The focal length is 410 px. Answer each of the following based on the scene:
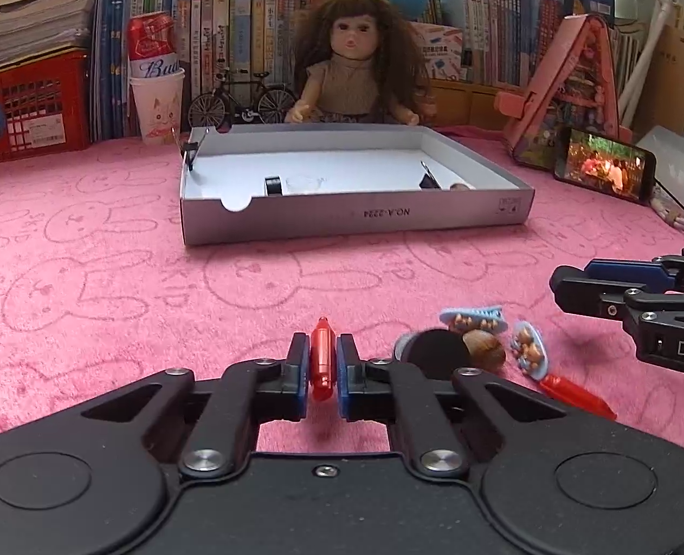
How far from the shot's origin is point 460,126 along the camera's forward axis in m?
0.662

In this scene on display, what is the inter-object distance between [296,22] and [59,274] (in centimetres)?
51.7

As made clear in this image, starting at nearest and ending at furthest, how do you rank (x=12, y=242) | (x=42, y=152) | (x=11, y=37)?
(x=12, y=242) < (x=11, y=37) < (x=42, y=152)

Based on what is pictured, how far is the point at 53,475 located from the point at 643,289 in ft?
0.728

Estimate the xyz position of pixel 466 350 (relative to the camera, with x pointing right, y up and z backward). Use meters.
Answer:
(0.058, -0.034, -0.181)

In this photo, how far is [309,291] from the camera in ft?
0.790

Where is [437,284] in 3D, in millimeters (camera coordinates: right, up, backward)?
(62, -5, -257)

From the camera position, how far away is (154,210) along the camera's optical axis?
0.315 m

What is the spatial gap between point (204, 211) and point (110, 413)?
200mm

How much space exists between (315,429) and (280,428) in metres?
0.014

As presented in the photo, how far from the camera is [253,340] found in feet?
0.657

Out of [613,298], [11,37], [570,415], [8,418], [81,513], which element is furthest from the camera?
[11,37]

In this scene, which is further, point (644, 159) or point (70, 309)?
point (644, 159)

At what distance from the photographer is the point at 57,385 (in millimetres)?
153

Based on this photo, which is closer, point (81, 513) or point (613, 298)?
point (81, 513)

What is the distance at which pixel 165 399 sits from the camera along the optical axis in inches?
3.08

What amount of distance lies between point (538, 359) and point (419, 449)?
0.494 feet

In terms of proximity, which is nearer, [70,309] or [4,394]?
[4,394]

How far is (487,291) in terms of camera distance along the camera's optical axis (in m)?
0.257

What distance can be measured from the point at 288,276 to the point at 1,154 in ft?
1.788

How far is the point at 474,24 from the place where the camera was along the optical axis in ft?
1.937

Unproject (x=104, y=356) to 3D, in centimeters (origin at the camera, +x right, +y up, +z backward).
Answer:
(-11.8, -4.2, -17.5)

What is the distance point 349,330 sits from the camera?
215 mm
